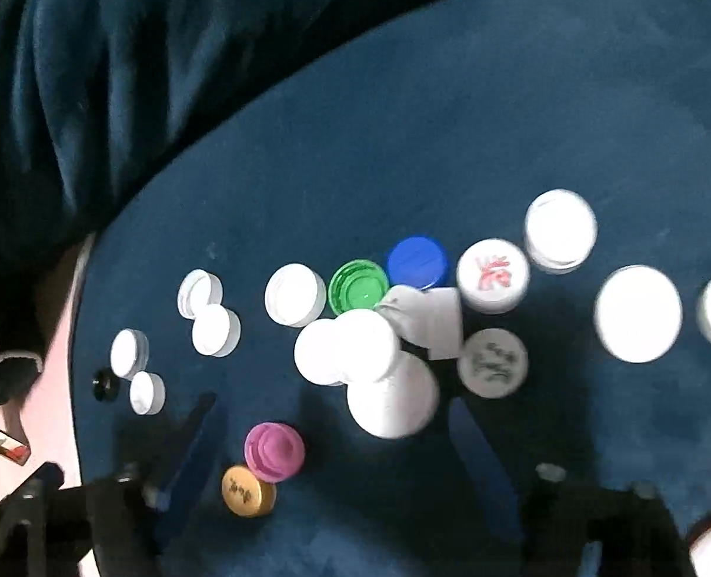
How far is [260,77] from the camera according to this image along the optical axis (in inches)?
8.81

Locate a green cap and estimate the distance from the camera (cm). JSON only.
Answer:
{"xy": [358, 287], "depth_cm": 16.6}

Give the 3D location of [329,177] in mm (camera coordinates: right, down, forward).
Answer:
(-14, -61, 192)

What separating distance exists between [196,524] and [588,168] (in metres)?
0.290

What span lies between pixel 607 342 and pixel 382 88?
181 mm

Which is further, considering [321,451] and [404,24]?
[404,24]

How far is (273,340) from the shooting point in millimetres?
183

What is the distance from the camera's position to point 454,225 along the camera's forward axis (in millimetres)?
159

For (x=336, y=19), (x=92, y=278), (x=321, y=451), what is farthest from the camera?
(x=92, y=278)

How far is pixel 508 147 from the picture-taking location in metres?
0.158

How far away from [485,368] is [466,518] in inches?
2.56

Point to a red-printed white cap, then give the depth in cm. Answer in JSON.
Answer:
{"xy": [493, 277], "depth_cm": 14.0}

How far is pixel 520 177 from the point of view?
152 mm

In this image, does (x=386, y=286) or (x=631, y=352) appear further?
(x=386, y=286)

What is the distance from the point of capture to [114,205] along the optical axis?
0.883 feet

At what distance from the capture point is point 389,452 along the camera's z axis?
0.145 metres

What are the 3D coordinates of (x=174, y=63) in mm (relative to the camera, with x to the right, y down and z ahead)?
(-122, -161, 193)

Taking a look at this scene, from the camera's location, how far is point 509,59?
0.557 ft

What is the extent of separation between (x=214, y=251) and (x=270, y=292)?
0.059 m

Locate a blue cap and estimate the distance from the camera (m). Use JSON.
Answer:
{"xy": [418, 262], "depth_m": 0.155}
